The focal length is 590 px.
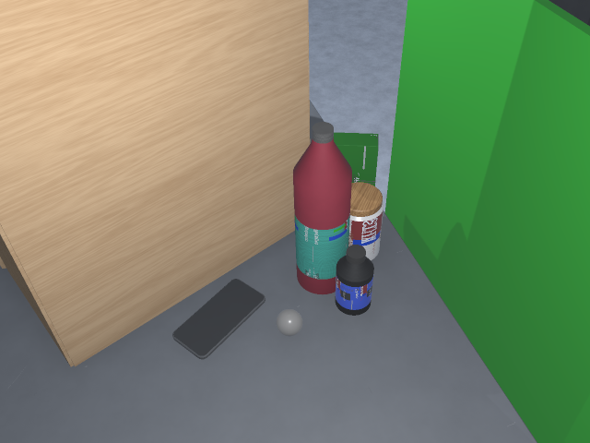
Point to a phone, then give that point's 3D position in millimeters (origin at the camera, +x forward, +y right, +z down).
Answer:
[218,318], at (962, -125, 160)

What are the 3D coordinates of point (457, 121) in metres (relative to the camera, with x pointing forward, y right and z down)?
(1.294, 0.355, -0.218)

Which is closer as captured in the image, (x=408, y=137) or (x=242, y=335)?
(x=242, y=335)

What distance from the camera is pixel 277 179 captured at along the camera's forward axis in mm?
1002

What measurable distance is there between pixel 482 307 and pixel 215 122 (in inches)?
33.68

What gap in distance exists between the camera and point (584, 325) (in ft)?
3.450

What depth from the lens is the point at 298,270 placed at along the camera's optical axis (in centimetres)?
100.3

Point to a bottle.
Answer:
[354,281]

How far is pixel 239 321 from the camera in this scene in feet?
3.140

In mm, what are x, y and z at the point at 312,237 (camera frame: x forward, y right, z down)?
(912, 26, 25)

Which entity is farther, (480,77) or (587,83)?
(480,77)

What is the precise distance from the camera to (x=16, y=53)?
60.6 cm

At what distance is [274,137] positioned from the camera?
94.0 cm

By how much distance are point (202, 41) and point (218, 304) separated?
43.7 centimetres

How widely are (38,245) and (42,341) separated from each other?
0.270 m

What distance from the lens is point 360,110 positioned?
2.585m

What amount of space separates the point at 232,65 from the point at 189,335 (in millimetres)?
427

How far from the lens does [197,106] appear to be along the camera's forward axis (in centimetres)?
80.3

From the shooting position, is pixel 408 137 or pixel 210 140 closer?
pixel 210 140
